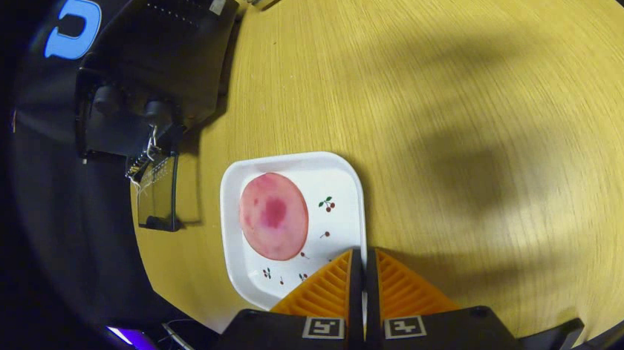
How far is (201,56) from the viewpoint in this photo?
0.824 feet

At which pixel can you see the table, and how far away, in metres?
[481, 64], 0.120 metres

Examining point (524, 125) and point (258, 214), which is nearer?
point (524, 125)

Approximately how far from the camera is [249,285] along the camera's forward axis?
227 millimetres

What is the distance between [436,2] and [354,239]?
0.775 ft

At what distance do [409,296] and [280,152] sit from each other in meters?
0.173

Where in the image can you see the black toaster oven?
(160, 57)

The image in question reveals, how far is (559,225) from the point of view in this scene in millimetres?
87

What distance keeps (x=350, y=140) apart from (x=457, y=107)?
0.272 ft

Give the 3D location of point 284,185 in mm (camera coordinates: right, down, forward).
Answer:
(-24, 11, 207)

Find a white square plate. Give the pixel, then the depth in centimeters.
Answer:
(339,182), 17.9 centimeters

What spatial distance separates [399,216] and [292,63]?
0.196 m

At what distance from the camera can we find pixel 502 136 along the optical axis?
114 millimetres

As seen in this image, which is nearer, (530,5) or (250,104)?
(530,5)

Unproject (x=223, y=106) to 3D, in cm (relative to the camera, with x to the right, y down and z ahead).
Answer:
(-12.2, -9.9, 29.7)

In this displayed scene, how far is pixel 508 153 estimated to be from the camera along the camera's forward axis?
111mm

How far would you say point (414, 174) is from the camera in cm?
14.8

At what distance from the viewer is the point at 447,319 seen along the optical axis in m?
0.060

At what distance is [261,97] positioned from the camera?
24.9 centimetres
